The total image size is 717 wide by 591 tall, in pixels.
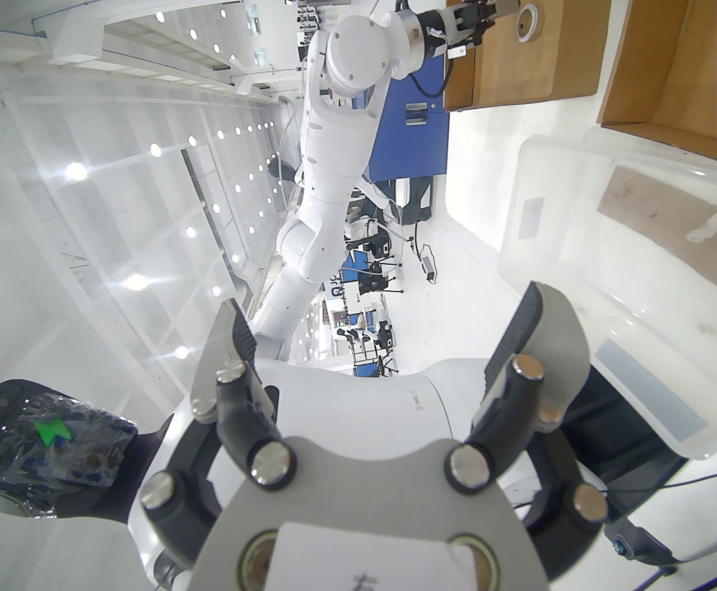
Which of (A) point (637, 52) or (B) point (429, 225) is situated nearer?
(A) point (637, 52)

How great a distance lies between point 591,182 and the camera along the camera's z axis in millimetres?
343

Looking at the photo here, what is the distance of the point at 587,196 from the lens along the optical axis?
35.1 cm

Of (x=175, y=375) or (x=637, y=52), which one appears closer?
(x=637, y=52)

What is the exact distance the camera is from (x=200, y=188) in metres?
4.908

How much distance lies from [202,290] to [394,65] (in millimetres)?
5312

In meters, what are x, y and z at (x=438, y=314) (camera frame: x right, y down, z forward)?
(0.701, 0.317, 2.565)

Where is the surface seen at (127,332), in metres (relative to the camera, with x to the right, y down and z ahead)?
(-3.115, 0.669, 3.312)

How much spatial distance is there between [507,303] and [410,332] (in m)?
1.873

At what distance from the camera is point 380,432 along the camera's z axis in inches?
15.62

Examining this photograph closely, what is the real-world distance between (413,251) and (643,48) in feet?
8.942

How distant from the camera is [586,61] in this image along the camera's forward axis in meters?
0.300

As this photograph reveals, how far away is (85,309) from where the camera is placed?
276.0cm

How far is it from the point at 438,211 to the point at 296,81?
5496 mm

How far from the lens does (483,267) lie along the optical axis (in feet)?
5.960

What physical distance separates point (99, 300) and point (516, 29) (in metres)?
4.323

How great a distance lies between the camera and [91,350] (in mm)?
2808

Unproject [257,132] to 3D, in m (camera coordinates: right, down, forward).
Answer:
(-2.453, -3.376, 5.979)

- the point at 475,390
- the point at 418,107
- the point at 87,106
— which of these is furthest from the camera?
the point at 87,106

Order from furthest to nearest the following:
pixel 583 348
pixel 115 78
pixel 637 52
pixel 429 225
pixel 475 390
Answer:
pixel 115 78 → pixel 429 225 → pixel 475 390 → pixel 637 52 → pixel 583 348

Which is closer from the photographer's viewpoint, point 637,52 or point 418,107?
point 637,52

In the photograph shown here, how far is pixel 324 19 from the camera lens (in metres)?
4.541

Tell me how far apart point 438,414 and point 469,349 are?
6.066ft
